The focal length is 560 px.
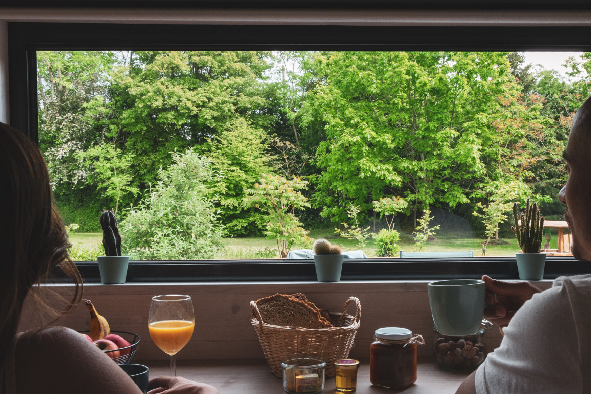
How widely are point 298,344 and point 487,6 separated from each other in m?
1.18

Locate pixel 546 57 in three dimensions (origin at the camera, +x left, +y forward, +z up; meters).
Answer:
(-0.88, 1.95, 0.49)

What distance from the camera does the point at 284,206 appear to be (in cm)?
196

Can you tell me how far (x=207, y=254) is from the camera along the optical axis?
6.47ft

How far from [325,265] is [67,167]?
95cm

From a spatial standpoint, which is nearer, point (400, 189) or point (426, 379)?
point (426, 379)

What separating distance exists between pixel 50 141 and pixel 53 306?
579 millimetres

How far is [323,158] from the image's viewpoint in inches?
77.2

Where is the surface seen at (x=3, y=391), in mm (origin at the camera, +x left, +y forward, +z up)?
(348, 679, -233)

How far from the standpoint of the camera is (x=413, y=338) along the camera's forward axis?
4.79 ft

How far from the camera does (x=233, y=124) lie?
6.44 feet

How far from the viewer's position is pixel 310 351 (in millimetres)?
1491

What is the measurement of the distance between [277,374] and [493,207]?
0.97 m

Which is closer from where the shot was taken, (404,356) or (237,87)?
(404,356)

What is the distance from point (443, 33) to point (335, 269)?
873 millimetres

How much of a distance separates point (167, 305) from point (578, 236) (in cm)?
94

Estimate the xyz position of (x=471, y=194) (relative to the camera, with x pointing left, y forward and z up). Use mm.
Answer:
(-617, 1943, 8)

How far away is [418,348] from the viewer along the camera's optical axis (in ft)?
5.65

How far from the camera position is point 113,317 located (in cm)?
175

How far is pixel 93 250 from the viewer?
196cm
